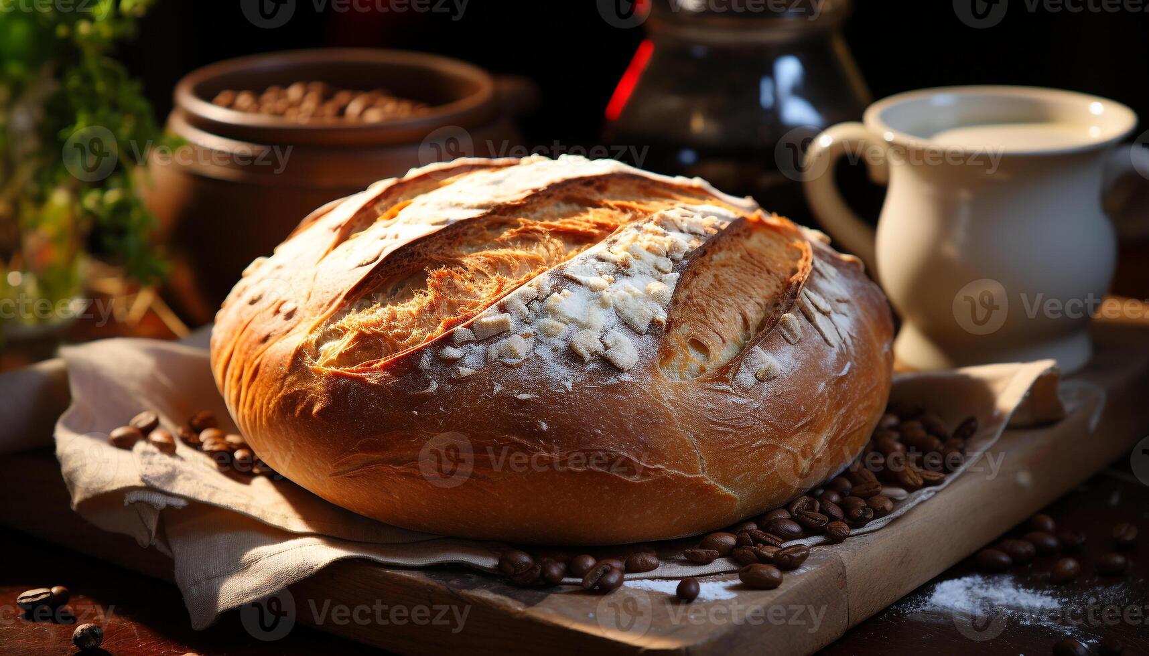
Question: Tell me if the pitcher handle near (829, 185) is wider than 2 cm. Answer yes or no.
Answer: Yes

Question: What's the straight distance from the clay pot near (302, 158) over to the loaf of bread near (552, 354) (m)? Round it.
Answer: 0.19 m

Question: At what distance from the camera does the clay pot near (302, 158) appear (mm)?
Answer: 674 mm

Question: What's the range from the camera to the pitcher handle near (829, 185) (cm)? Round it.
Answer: 67 cm

